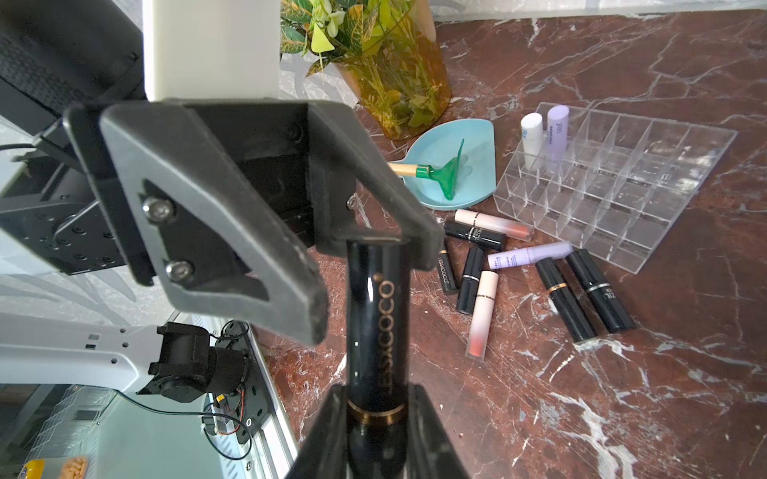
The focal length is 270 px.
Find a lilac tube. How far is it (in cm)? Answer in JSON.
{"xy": [557, 129], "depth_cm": 25.6}
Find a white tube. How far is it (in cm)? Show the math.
Position in the image: (532, 137)
Endpoints: (531, 113), (533, 164)
Size in the image = √((533 - 531)² + (164 - 113)²) = 51 px
True size ≈ 5.4 cm
Depth = focal length · true size / size in the image = 270 · 5.4 / 51 = 28.6 cm
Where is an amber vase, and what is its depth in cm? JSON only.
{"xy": [406, 82], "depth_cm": 44.8}
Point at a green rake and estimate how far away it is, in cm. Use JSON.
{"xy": [446, 174], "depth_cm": 39.6}
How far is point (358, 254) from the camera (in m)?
0.077
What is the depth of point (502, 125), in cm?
39.8
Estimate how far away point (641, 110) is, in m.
0.307
